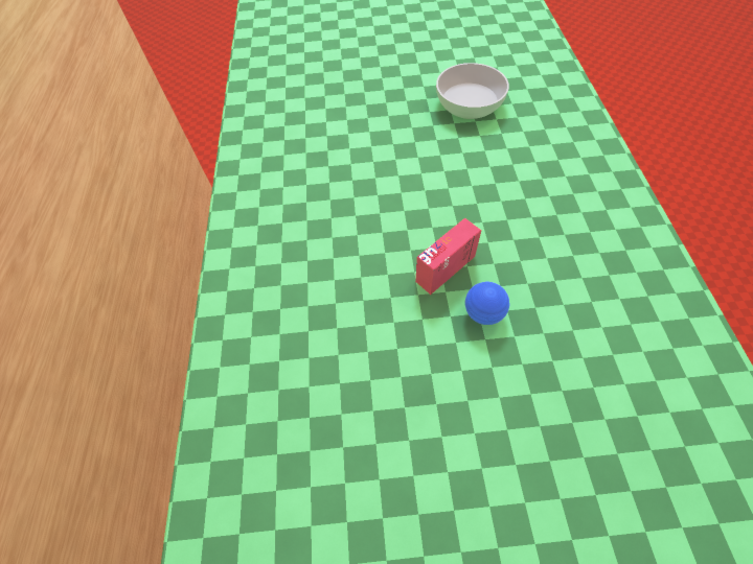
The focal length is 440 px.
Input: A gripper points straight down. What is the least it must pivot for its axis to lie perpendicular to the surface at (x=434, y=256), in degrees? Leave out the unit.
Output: 0
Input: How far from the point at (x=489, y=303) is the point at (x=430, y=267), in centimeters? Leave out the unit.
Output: 6.1
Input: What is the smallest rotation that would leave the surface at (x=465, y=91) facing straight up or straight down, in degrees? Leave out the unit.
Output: 0
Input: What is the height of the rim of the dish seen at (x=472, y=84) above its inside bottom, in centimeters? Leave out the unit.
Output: 2.2
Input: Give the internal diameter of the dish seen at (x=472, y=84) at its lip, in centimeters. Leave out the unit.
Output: 8.6
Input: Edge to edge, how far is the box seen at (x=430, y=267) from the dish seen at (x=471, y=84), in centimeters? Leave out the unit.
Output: 18.7
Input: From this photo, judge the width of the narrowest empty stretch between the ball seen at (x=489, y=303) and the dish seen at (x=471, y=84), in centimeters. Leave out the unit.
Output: 24.6
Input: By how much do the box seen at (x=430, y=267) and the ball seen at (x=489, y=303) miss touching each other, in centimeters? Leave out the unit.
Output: 2.9
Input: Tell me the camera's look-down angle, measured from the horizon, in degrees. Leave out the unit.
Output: 58
